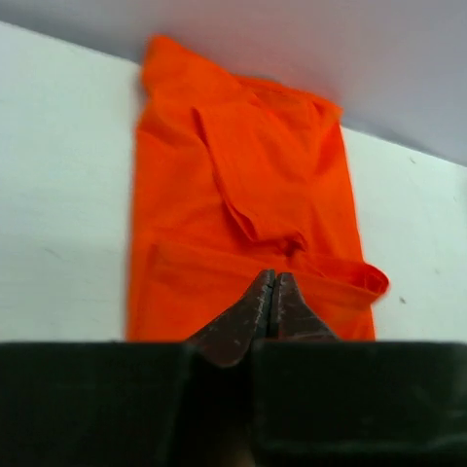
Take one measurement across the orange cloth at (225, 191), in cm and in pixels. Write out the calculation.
Physical span ~ 21.9 cm
Edge pixels: (134, 187), (352, 197)
Apparent span = sqrt((352 - 134)**2 + (197 - 187)**2) = 218 px
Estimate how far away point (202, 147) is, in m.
0.346
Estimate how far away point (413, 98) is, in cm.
44.9
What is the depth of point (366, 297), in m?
0.326
